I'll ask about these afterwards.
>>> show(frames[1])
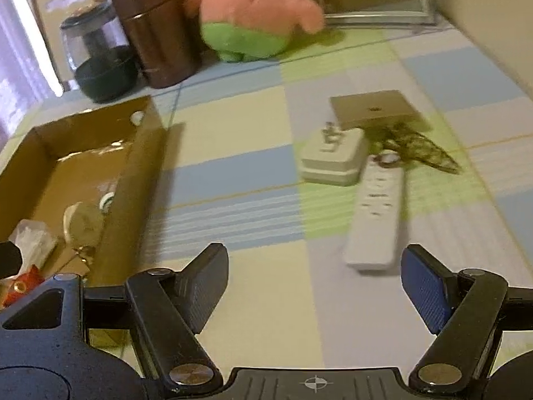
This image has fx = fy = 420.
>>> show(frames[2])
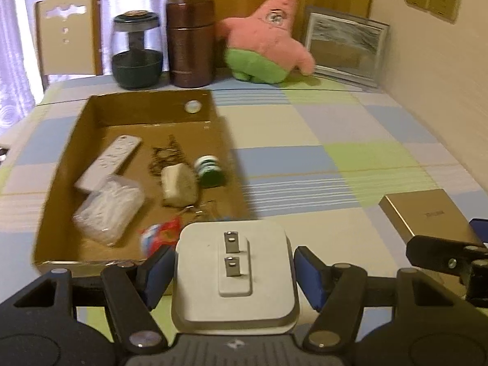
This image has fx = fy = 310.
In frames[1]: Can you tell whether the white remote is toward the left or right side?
Right
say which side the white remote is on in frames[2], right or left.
Left
